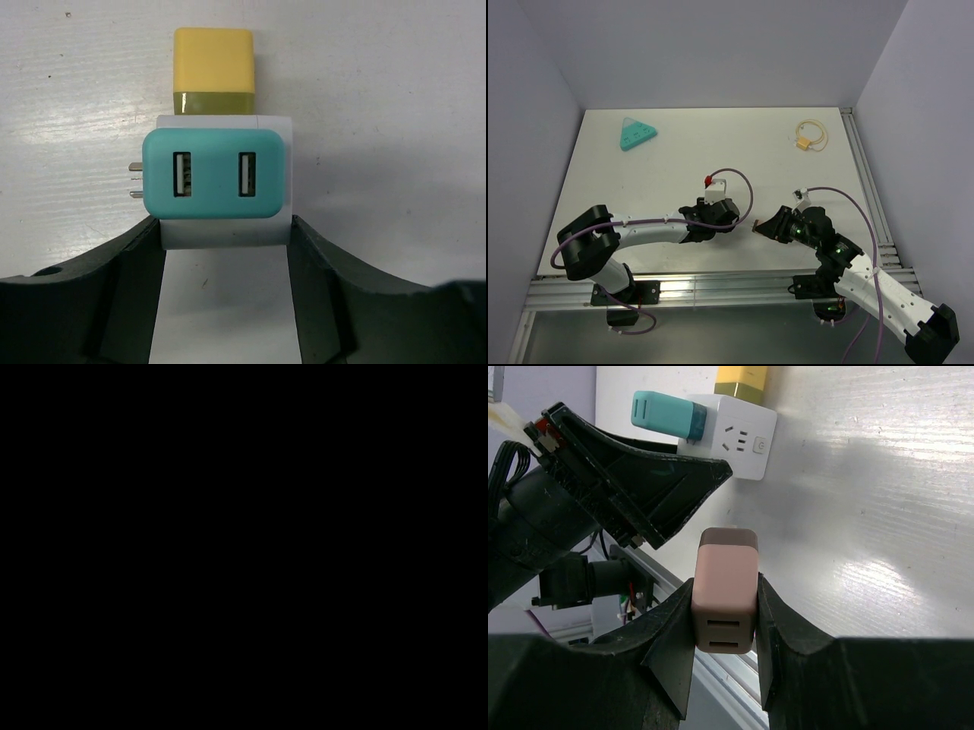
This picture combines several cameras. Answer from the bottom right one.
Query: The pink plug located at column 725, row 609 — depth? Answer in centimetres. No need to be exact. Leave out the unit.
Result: 11
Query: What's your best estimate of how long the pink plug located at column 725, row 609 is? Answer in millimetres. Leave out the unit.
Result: 55
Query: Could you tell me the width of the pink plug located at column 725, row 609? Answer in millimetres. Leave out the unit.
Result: 25
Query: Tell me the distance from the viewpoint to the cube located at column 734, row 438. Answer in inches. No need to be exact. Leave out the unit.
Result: 9
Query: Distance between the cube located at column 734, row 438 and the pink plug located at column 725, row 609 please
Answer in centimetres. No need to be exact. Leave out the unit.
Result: 16
